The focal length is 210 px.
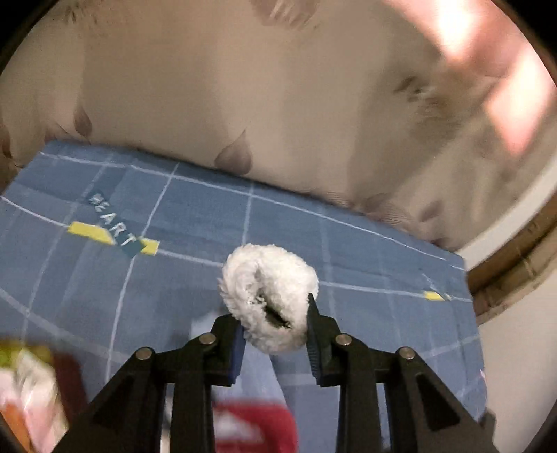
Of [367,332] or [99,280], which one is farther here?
[367,332]

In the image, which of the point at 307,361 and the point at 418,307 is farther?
the point at 418,307

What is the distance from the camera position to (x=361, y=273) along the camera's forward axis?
0.323 metres

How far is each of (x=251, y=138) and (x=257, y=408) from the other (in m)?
0.306

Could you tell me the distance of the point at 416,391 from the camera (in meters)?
0.045

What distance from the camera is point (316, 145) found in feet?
0.923

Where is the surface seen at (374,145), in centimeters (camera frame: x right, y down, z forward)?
(15.2, -14.5, 27.8)

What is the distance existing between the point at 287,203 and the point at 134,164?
0.257 meters

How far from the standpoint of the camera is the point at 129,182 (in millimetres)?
249

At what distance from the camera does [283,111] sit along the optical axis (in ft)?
0.780

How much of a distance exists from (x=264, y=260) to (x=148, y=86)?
0.262 metres

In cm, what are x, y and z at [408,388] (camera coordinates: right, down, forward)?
(4.4, 4.9, 4.7)

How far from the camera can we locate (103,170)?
24.0cm

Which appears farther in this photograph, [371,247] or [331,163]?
[371,247]

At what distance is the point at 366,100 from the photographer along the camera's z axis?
222 millimetres

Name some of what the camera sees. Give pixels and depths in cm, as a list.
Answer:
- blue bedspread [209,279]: 22.7 cm

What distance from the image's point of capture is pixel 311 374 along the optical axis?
0.204 metres

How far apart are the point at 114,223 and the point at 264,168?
0.225 metres
